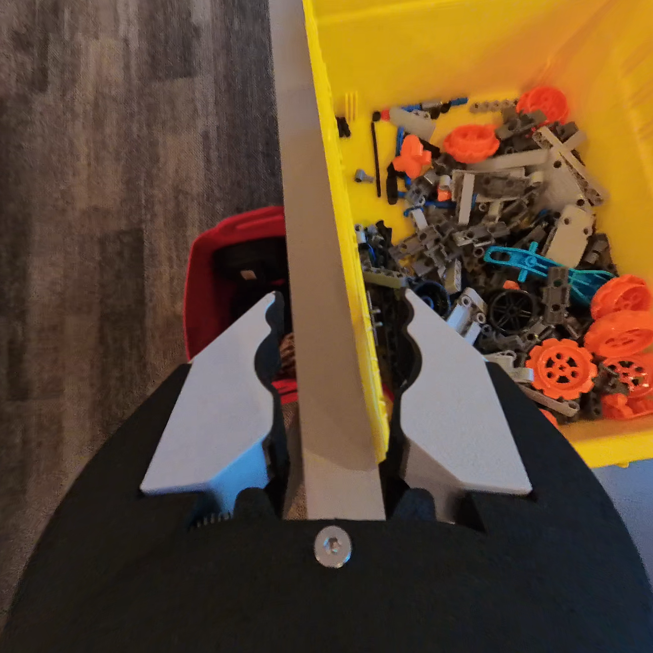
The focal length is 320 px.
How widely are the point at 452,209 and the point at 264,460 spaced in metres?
0.238

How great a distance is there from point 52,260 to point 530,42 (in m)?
1.289

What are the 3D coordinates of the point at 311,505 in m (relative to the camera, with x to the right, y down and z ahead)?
(-0.009, 0.129, 0.235)

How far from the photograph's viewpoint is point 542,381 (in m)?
0.204

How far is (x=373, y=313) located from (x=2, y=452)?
129.2cm

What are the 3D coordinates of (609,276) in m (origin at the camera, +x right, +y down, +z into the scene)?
(0.196, -0.034, 0.209)

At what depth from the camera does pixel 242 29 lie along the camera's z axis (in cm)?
108.2

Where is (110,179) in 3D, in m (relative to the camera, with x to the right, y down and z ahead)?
(-0.682, -0.471, 1.063)

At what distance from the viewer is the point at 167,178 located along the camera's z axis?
3.438 feet

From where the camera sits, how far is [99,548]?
5.6 cm

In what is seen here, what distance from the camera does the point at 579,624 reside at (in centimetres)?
4.1

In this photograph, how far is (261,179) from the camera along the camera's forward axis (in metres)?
1.023

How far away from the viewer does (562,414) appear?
208mm

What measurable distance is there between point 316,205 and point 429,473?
23.3 cm

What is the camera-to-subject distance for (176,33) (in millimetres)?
1100

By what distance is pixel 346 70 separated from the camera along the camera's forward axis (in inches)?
8.75

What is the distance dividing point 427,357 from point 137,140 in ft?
4.314
